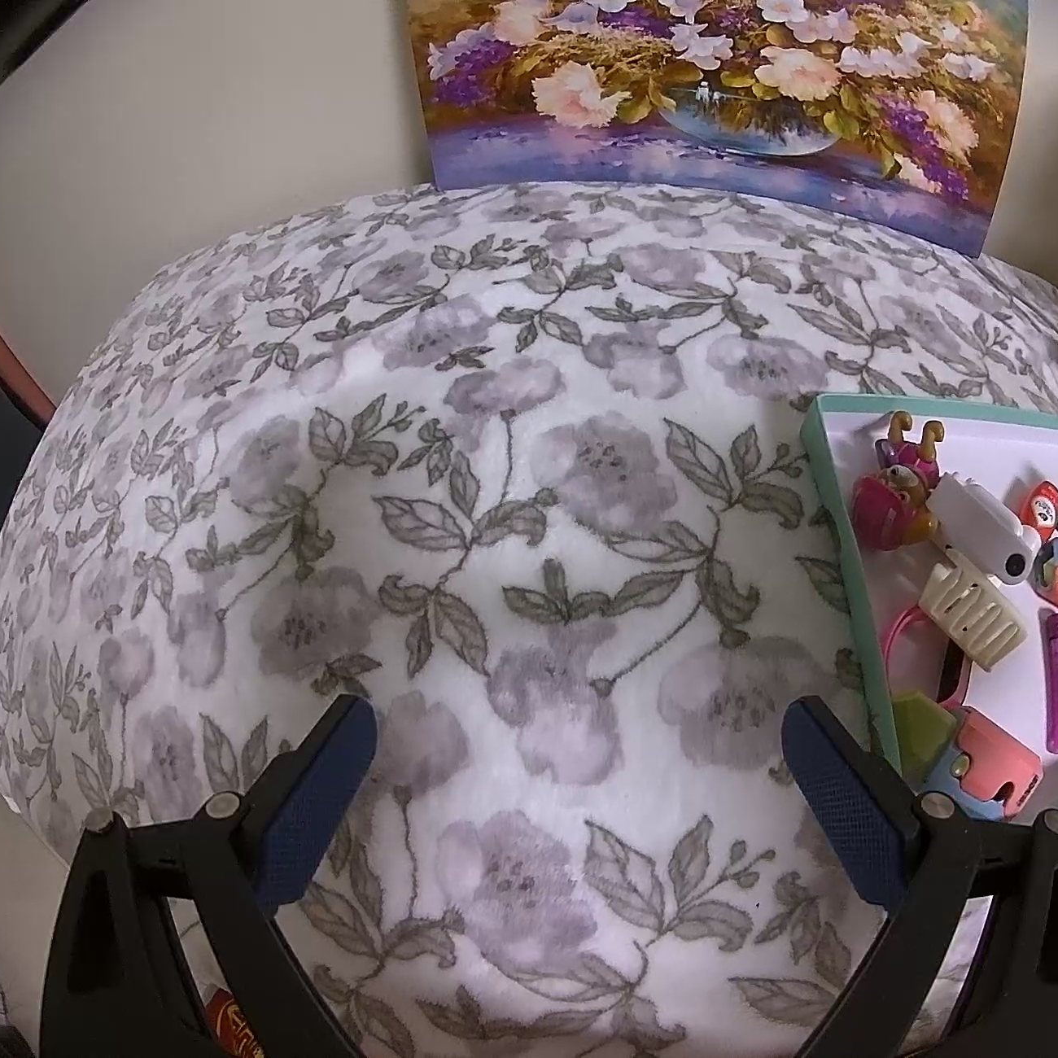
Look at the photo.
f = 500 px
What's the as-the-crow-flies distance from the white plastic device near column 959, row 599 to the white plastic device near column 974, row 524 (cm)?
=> Around 3.3 cm.
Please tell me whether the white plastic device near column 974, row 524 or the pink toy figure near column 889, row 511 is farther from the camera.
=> Probably the pink toy figure.
